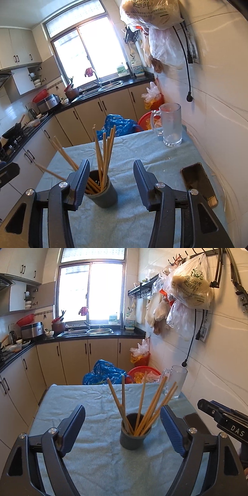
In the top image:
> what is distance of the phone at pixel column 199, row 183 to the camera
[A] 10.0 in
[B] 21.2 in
A
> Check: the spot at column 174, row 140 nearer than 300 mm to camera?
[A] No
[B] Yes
A
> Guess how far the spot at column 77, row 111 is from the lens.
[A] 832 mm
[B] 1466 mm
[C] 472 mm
B
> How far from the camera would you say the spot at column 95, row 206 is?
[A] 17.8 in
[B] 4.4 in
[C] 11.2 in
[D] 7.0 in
C
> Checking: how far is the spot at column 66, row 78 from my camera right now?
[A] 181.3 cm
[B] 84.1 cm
A
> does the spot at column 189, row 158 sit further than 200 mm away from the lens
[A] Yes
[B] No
A
